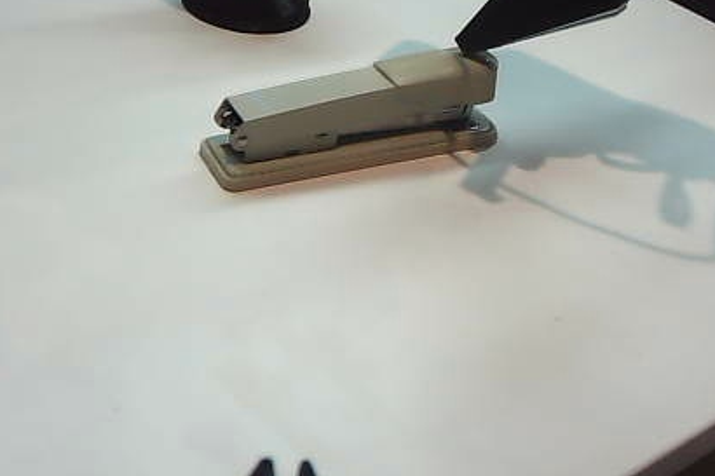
How wide does the stapler @ (405, 108) measure?
1: 4.6 centimetres 2: 1.4 centimetres 3: 2.5 centimetres
=> 1
What is the length of the stapler @ (405, 108) at its widest or tallest, whichever is longer?
1: 7.3 centimetres 2: 1.7 centimetres 3: 15.3 centimetres 4: 3.5 centimetres
=> 3
